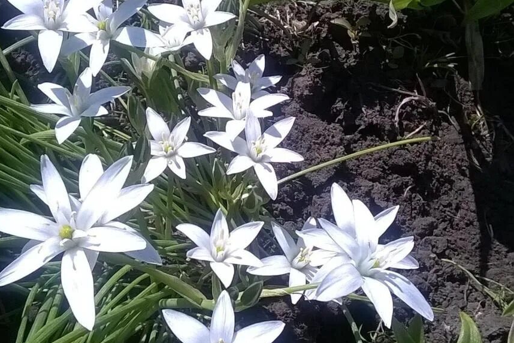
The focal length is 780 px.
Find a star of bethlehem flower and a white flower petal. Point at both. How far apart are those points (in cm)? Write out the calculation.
Star of bethlehem flower: pixel (73, 228), depth ≈ 19.6 cm
White flower petal: pixel (78, 286), depth ≈ 18.9 cm
Gap across the image ≈ 1.4 cm
Depth gap = 19.6 - 18.9 = 0.7 cm
Distance = √(gap across the image² + depth gap²) = √(1.4² + 0.7²) = 1.6 cm
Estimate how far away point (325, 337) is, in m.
0.272
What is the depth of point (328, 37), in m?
0.321
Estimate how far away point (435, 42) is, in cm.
32.1
